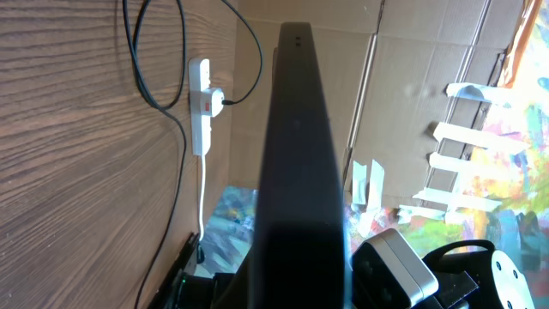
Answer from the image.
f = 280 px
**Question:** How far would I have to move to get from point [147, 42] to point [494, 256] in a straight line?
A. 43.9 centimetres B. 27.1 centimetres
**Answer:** A.

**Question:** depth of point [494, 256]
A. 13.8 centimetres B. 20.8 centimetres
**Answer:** B.

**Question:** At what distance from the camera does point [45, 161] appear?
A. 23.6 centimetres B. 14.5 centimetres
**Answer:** A.

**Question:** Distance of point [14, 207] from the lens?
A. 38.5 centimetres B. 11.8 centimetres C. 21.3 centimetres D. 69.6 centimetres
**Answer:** C.

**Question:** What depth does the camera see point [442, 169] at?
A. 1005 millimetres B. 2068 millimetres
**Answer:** A.

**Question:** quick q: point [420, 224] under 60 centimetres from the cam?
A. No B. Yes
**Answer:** A.

